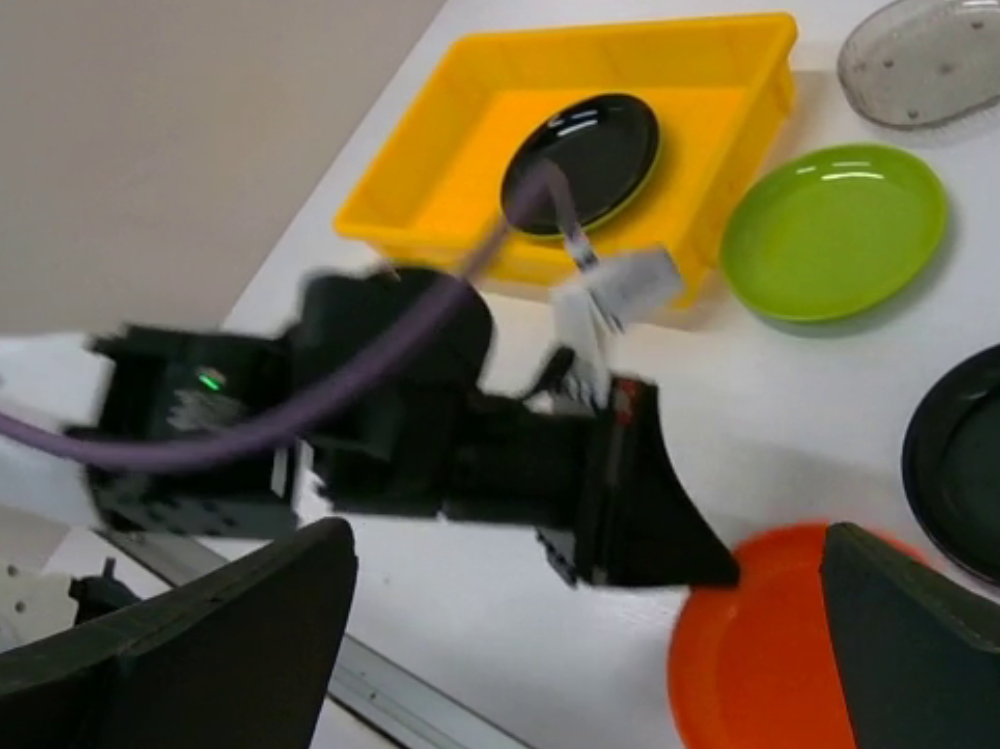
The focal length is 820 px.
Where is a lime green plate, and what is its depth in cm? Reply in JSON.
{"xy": [843, 223], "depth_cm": 55.7}
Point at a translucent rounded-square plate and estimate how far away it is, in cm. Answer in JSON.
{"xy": [951, 50], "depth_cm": 59.2}
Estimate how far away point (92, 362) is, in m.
0.306
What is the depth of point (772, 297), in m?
0.553
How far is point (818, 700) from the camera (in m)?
0.415
